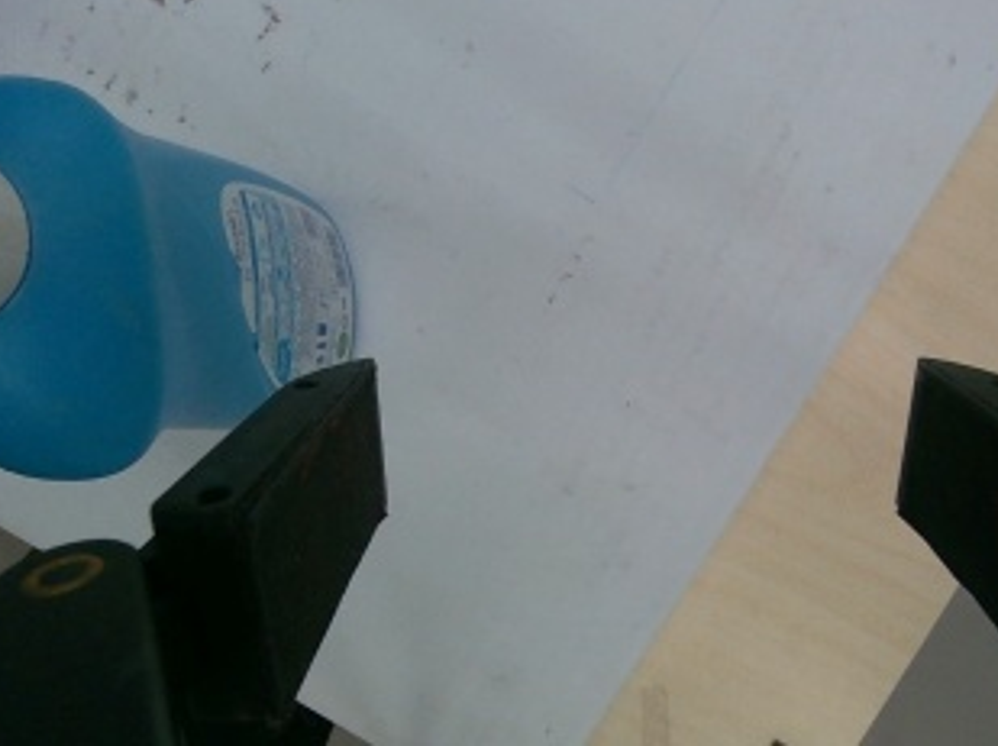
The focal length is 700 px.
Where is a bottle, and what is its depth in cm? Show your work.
Location: (127, 272)
Endpoints: (125, 127), (125, 466)
Apparent span = 466 - 127 = 339 px
Actual span ≈ 7.2 cm
Distance = focal length × actual span / apparent span = 700 × 7.2 / 339 = 14.9 cm
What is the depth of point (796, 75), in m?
0.30
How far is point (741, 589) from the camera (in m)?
0.33
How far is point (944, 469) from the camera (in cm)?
9.1
